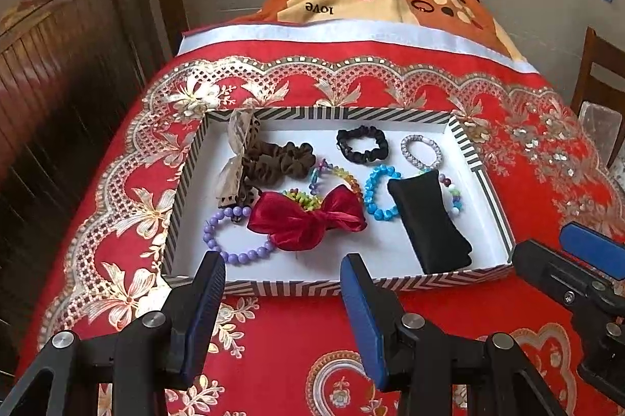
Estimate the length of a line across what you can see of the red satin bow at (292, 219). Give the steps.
Real size: about 11.0 cm
Endpoints: (247, 224), (363, 213)
Apparent size = sqrt((363 - 247)^2 + (224 - 213)^2) = 117 px
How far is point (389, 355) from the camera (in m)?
0.069
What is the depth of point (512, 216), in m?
0.302
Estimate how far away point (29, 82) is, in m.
0.344
